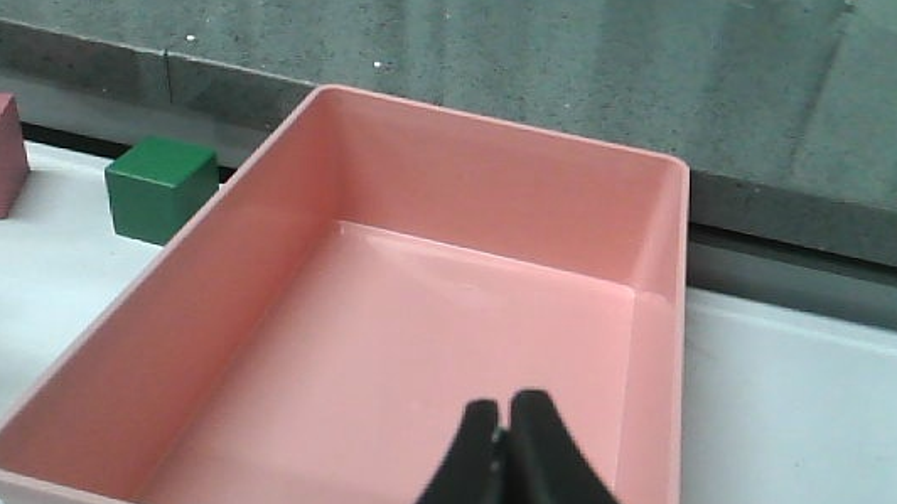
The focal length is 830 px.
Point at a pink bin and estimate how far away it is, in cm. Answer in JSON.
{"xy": [476, 166], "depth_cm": 53.6}
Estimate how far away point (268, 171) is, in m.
0.46
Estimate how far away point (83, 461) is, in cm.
33.8
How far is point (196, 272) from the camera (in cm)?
40.3
